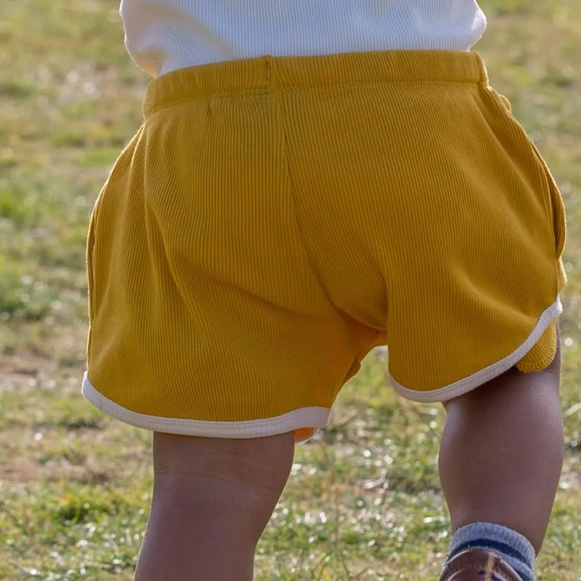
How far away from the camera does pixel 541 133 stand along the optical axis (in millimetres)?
10003

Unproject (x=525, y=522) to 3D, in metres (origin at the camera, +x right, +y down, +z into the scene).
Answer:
(0.26, 0.25, 3.74)

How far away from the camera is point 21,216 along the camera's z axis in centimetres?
900

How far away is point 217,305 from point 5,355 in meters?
3.77

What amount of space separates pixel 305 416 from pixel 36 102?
287 inches

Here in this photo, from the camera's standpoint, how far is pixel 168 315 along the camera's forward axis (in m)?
3.76

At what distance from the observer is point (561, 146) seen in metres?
9.85

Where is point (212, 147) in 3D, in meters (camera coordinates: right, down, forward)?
(-0.08, -0.16, 3.72)

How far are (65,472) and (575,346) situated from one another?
1.36 meters

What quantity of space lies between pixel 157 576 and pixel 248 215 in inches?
15.8

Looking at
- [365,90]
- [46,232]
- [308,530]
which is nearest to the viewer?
[365,90]

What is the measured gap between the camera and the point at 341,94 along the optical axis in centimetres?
368

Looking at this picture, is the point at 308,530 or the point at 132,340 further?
the point at 308,530

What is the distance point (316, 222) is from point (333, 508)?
2.13 metres

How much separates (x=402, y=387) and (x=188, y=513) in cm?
30

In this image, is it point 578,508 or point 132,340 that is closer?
point 132,340

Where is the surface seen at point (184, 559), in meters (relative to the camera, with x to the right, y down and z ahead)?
(-0.11, 0.29, 3.66)

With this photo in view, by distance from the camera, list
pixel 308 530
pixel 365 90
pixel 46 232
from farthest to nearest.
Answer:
1. pixel 46 232
2. pixel 308 530
3. pixel 365 90

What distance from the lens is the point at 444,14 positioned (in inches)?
152

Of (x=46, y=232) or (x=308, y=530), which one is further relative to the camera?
(x=46, y=232)

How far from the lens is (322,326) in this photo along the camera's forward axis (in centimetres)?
385

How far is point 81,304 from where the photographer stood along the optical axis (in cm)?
794

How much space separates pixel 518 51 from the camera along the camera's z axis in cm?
1157
